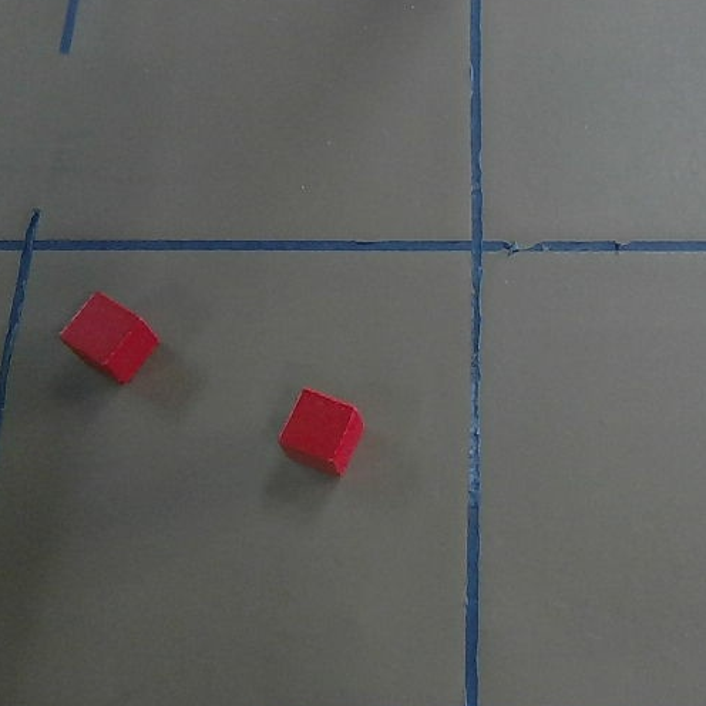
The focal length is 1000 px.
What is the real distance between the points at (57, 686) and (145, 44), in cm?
59.6
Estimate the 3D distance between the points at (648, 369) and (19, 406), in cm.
53.3
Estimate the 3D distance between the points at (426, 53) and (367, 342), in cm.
30.8
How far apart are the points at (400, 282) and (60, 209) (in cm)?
31.9
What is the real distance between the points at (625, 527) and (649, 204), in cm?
30.0
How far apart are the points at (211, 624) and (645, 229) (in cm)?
49.8
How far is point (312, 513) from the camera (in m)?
0.813
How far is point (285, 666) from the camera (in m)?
0.767
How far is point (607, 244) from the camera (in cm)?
90.1
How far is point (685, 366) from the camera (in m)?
0.857
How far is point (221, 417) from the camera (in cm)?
83.9
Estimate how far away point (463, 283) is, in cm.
88.5
